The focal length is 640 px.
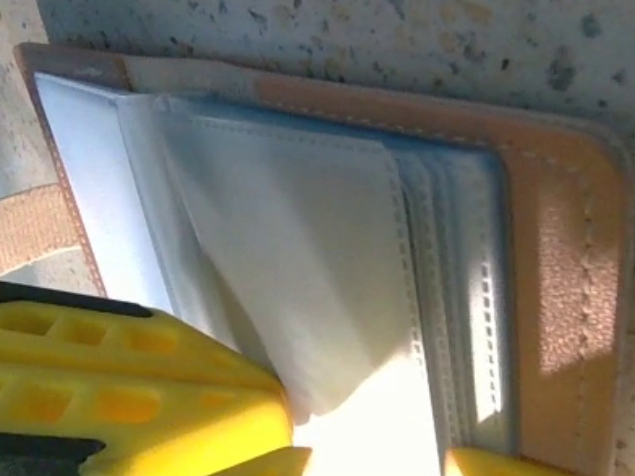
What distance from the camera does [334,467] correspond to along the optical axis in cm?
12.2

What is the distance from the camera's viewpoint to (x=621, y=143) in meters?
0.061

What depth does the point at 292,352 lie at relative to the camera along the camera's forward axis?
11.3 cm

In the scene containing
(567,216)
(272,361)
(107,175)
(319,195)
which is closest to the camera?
(567,216)

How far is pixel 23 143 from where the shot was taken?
221 millimetres

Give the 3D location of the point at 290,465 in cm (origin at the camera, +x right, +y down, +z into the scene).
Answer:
(-0.3, 3.0, 8.3)

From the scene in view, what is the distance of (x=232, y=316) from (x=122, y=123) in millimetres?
43

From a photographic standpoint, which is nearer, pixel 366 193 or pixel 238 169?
pixel 366 193

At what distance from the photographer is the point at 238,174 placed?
0.101 metres

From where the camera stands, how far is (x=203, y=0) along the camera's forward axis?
107 mm

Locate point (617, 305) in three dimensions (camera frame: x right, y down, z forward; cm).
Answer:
(3.2, 0.7, 6.5)

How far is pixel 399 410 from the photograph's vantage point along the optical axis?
0.095 metres

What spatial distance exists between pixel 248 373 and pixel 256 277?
21 millimetres

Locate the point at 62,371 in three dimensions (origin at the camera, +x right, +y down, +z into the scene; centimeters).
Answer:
(-4.3, 2.3, 11.0)

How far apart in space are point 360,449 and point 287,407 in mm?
17

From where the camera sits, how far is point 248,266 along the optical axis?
112 millimetres

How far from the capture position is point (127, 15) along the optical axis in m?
0.129

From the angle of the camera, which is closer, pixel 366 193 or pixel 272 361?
pixel 366 193

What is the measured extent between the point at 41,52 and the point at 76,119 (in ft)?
0.076

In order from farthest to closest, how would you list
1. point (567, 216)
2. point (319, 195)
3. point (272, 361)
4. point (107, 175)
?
1. point (107, 175)
2. point (272, 361)
3. point (319, 195)
4. point (567, 216)
